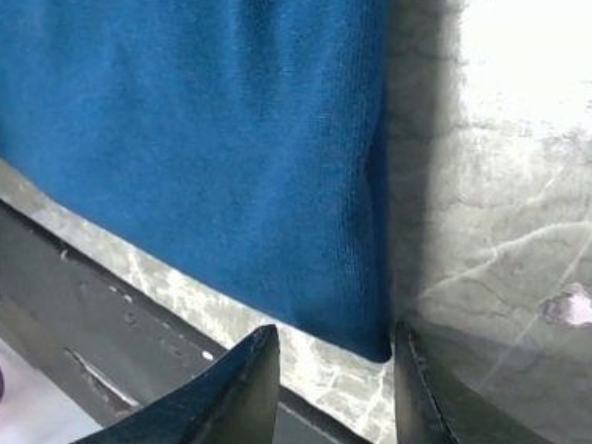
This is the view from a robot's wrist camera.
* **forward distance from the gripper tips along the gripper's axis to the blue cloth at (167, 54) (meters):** 0.047
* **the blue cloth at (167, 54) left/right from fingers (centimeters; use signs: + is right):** -3.9
